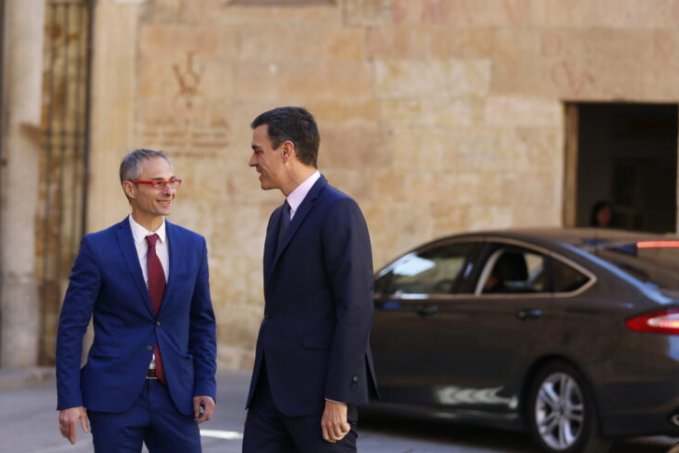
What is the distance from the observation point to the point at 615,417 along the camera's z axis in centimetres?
950

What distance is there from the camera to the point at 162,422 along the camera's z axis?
569cm

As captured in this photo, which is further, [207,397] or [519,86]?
[519,86]

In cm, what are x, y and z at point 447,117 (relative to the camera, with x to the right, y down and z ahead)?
(114, -115, 1603)

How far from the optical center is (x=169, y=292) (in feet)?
18.9

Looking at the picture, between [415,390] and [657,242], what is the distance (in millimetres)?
1995

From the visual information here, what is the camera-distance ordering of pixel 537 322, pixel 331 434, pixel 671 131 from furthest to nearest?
pixel 671 131 > pixel 537 322 > pixel 331 434

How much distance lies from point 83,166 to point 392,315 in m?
6.40

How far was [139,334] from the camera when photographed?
5712mm

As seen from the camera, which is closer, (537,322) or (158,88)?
(537,322)

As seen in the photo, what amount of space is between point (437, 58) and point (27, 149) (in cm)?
439

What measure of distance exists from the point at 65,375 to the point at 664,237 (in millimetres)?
6066

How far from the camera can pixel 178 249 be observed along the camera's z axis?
5.86m

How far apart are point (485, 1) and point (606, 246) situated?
20.2 feet

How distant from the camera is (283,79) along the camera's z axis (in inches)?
645

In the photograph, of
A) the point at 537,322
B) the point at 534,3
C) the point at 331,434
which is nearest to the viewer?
the point at 331,434

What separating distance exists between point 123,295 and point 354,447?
107 cm

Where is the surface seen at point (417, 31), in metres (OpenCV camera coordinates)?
(0.83, -2.07, 16.12)

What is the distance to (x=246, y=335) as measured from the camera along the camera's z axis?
16.4 metres

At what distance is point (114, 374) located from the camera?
564cm

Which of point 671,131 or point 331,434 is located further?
point 671,131

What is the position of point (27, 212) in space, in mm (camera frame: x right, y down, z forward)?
(-3102, -139, 15018)

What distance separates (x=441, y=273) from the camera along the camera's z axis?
11.1 meters
